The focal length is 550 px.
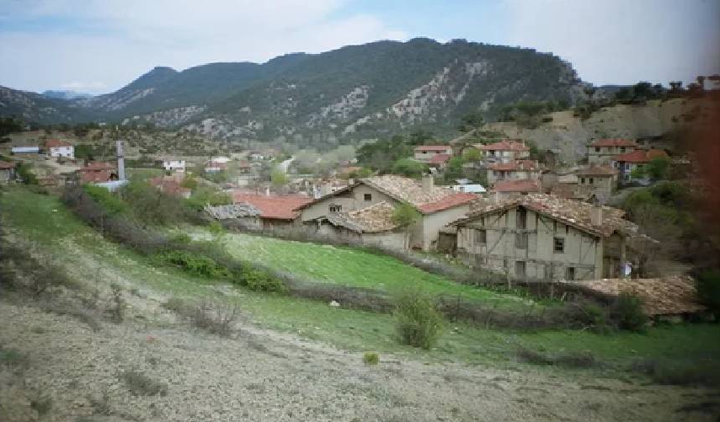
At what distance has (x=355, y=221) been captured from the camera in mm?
28110

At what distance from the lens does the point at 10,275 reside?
1080 cm

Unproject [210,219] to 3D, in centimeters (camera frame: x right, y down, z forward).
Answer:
(-761, 43, 2771)

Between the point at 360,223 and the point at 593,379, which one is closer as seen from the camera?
the point at 593,379

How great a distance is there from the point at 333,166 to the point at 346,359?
6790cm

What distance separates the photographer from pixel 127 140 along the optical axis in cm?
7139

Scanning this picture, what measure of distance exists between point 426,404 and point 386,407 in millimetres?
590

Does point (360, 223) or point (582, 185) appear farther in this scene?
point (582, 185)

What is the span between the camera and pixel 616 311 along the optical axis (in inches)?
609

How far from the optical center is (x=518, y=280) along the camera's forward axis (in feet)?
67.5

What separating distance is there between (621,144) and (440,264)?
35156mm

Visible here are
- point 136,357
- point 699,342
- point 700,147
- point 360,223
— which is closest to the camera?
point 700,147

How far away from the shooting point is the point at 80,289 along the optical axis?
11936mm

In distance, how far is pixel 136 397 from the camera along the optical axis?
643 centimetres

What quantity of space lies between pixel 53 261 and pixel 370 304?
8727 millimetres

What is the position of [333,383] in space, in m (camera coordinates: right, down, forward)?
(-0.39, 2.52, 7.97)

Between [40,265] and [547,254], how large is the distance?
62.6 feet

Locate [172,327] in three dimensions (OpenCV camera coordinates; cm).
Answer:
(-364, 225, 1058)

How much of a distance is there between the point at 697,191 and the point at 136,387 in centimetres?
640

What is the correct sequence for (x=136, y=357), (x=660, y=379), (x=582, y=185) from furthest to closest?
(x=582, y=185)
(x=136, y=357)
(x=660, y=379)

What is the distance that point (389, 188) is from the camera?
1241 inches

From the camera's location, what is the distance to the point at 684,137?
7.67 feet
